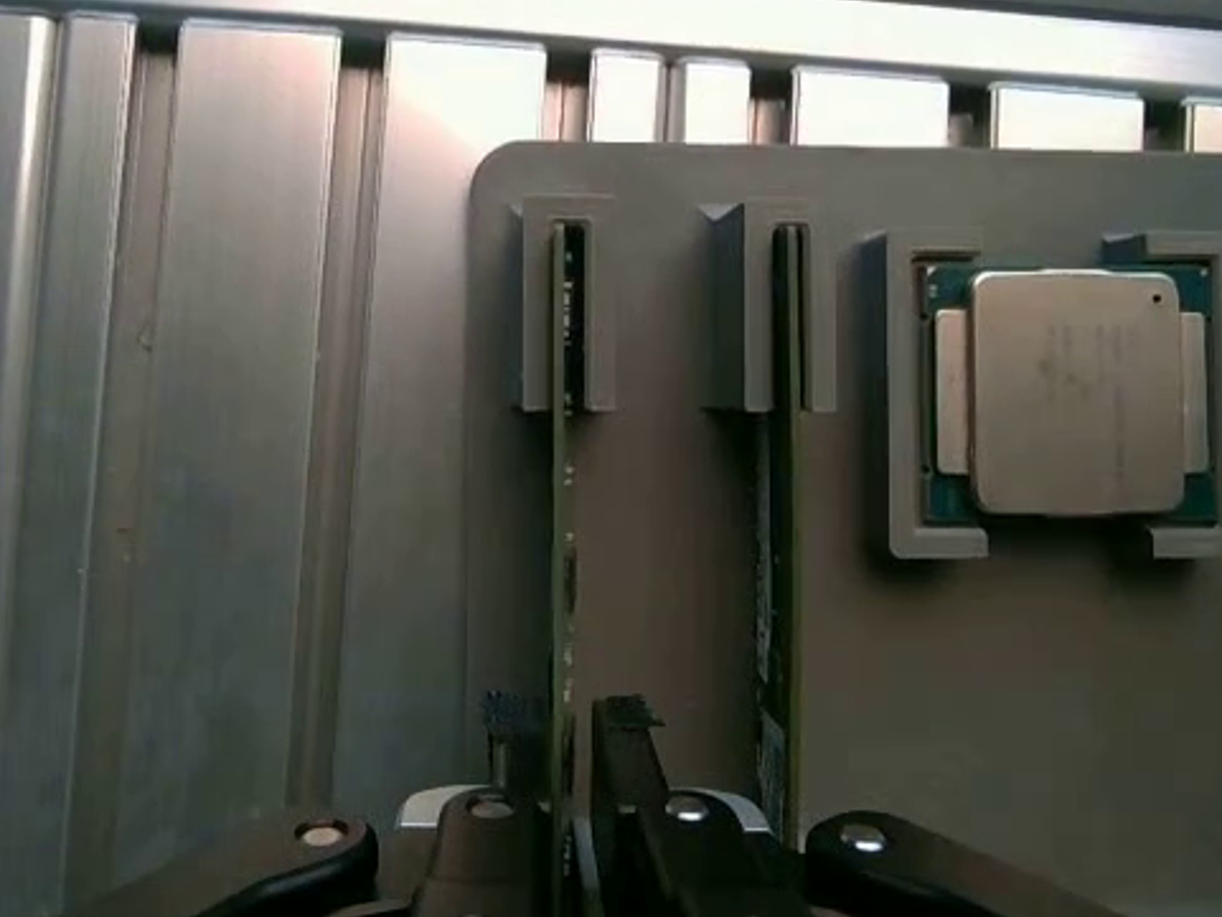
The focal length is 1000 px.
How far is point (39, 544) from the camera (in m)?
0.19
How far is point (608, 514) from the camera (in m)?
0.18
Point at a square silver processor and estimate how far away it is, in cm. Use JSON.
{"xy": [1073, 349], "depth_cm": 17.3}
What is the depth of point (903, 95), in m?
0.20
